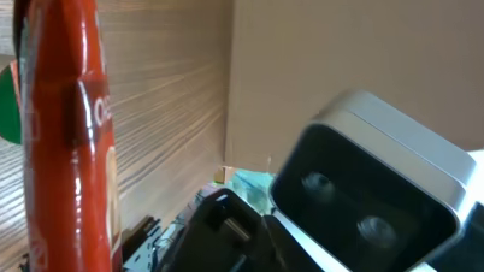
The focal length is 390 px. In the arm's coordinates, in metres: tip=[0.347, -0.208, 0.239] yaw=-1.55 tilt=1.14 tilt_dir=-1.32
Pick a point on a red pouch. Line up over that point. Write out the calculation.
Red pouch: at (70, 169)
Where the gripper would land: left of the picture
Gap right in the picture ≈ -0.029 m (measured parallel to the ground, though from here the point appears right of the landing spot)
Gap up in the picture ≈ 0.029 m
Picture right, in the arm's axes = (cos(yaw), sin(yaw)) = (cos(-1.55), sin(-1.55)) = (0.021, -1.000)
Picture up, in the arm's axes = (-sin(yaw), cos(yaw)) = (1.000, 0.021)
Move = gap right × picture right + gap up × picture up = -0.029 × (0.021, -1.000) + 0.029 × (1.000, 0.021) = (0.028, 0.030) m
New position = tip + move = (0.347, -0.208) + (0.028, 0.030) = (0.375, -0.178) m
Distance to move = √(0.028² + 0.030²) = 0.041 m
Lined up before the move (within 0.02 m)? 0.041 ≥ 0.02, so no
